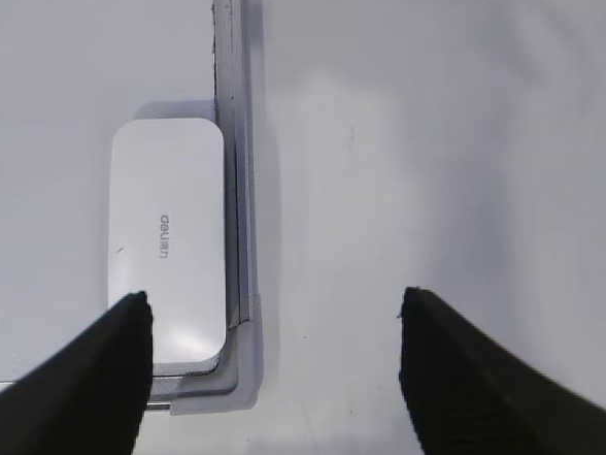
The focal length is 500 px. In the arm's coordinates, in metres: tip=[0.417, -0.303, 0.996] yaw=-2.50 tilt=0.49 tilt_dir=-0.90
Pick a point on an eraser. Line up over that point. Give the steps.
Eraser: at (169, 252)
Spot straight below the gripper: (271, 276)
Gap right in the picture ~ -0.054 m
Gap up in the picture ~ 0.015 m
Picture right, in the arm's axes = (cos(yaw), sin(yaw)) = (cos(-2.50), sin(-2.50)) = (-0.801, -0.598)
Picture up, in the arm's axes = (-sin(yaw), cos(yaw)) = (0.598, -0.801)
Move = gap right * picture right + gap up * picture up = -0.054 * (-0.801, -0.598) + 0.015 * (0.598, -0.801) = (0.052, 0.020) m
Goal = tip + move = (0.417, -0.303) + (0.052, 0.020) = (0.469, -0.283) m
Length of the move = sqrt(0.052**2 + 0.020**2) = 0.056 m
Lined up already (within 0.02 m)? 0.056 >= 0.02, so no
